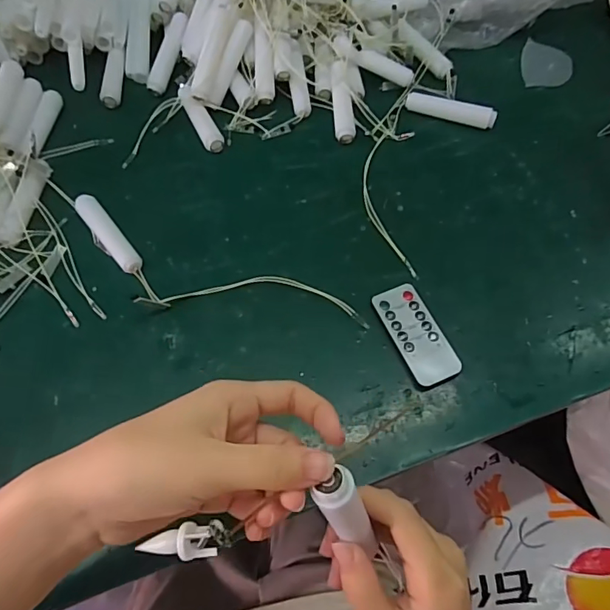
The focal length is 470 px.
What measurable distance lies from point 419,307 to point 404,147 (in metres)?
0.179

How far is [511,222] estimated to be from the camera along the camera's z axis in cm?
43.5

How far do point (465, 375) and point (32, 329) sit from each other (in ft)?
1.130

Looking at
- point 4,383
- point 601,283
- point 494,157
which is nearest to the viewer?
point 4,383

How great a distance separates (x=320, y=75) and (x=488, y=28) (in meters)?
0.218

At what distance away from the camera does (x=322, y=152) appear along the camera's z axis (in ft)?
1.532

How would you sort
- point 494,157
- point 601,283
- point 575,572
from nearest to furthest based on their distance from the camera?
1. point 601,283
2. point 494,157
3. point 575,572

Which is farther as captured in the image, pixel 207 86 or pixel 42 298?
pixel 207 86

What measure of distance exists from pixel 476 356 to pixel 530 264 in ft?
0.349

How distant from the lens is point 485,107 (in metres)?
0.476

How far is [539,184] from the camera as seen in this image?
45.7 centimetres

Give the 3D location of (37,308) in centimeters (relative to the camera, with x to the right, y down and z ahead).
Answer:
(-21.9, 0.3, 38.8)

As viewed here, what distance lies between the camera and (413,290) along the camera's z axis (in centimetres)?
39.1

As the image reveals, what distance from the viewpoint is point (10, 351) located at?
37.3 centimetres

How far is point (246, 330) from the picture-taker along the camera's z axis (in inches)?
15.02

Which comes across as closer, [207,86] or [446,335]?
[446,335]

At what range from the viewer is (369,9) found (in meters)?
0.523

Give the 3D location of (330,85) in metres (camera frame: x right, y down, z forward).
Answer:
(0.026, -0.225, 0.487)

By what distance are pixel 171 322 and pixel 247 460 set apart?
0.686 ft

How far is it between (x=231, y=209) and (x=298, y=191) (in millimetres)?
65

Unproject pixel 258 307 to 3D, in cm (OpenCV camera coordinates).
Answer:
(-3.8, 0.2, 38.9)

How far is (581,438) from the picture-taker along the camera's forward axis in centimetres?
59.8

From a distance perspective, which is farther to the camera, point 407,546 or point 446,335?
point 446,335
